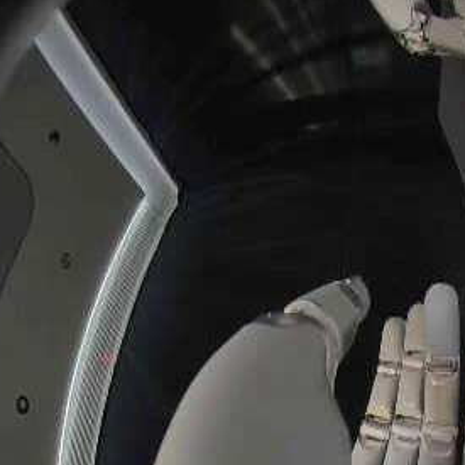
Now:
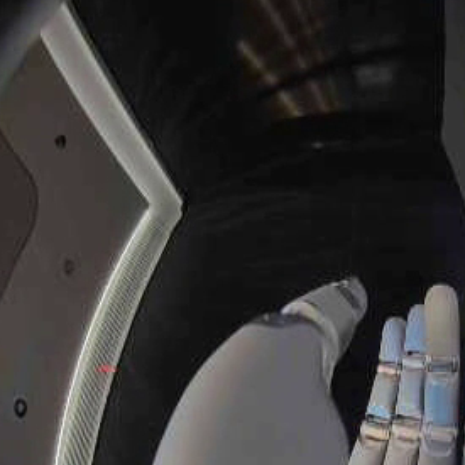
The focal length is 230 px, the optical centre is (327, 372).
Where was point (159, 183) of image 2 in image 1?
[154, 172]
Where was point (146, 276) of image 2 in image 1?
[144, 266]
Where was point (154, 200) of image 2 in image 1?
[150, 189]
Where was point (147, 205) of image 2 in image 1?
[143, 194]
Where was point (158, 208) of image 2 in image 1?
[154, 197]
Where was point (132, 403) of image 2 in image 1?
[134, 393]
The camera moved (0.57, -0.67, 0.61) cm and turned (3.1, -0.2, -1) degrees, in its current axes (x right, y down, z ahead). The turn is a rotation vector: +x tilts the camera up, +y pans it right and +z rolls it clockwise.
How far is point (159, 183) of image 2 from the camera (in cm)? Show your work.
Match in image 1: (154, 172)
Lens distortion: too large to triangulate
Depth: about 120.0 cm
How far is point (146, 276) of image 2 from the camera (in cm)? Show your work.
Match in image 1: (144, 266)
Lens distortion: too large to triangulate
Depth: about 116.2 cm
